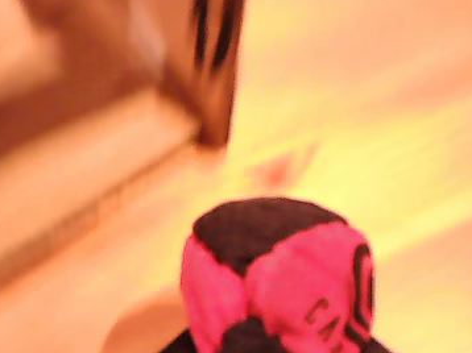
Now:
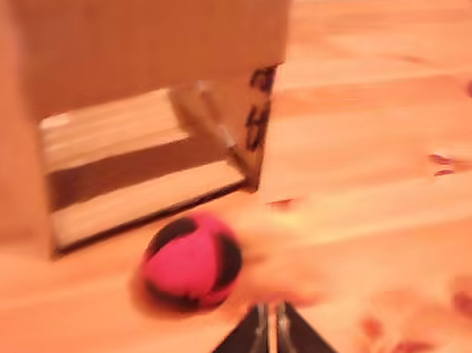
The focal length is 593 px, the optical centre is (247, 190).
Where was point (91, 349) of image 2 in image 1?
out of view
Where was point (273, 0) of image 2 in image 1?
out of view
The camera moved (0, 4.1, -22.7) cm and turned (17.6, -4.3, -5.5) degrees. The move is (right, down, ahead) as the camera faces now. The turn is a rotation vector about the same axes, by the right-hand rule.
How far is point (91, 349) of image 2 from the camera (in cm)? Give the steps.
In image 1: out of view, so can't triangulate
Estimated depth ≈ 31.1 cm
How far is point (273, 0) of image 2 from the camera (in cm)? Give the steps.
In image 1: out of view, so can't triangulate
Estimated depth ≈ 32.4 cm
